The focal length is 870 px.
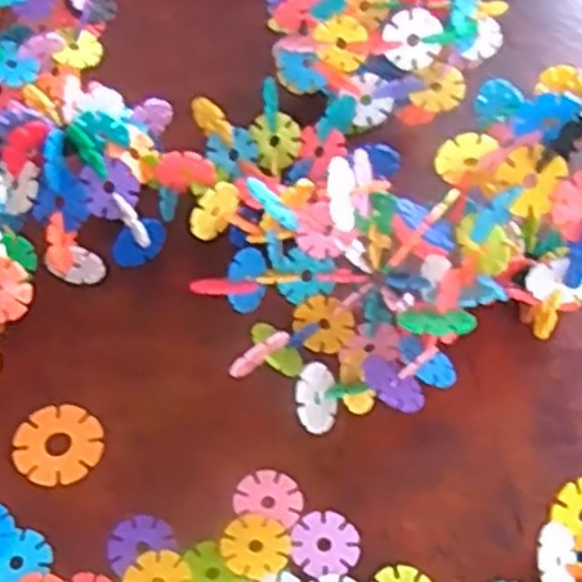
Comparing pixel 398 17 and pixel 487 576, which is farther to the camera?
pixel 398 17

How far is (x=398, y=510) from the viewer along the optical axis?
41.0cm

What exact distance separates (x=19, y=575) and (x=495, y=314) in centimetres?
28.0

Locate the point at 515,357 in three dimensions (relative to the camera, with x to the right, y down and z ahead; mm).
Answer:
(119, 36, 466)

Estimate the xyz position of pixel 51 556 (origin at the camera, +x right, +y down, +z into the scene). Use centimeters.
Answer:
(-11.2, 12.4, 39.2)

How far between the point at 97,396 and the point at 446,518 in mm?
185

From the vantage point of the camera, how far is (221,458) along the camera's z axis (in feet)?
1.402

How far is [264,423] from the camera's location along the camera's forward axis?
1.442 feet

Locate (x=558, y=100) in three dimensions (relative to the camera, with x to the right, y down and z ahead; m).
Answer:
(0.118, -0.083, 0.400)

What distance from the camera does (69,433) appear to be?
16.89 inches

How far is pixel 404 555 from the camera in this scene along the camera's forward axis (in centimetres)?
39.8

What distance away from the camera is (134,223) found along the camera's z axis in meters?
0.460

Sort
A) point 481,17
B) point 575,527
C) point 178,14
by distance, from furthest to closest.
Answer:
1. point 178,14
2. point 481,17
3. point 575,527

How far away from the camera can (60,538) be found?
39.8 cm

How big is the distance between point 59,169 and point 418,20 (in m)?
0.208

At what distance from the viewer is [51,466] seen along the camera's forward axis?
419 mm

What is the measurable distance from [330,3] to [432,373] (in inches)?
8.50

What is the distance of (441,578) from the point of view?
39.2cm

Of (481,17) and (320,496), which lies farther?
(481,17)

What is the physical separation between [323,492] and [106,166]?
0.662ft

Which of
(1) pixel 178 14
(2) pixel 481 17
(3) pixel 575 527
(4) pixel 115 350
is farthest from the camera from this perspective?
(1) pixel 178 14

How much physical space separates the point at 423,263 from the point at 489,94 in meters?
0.091
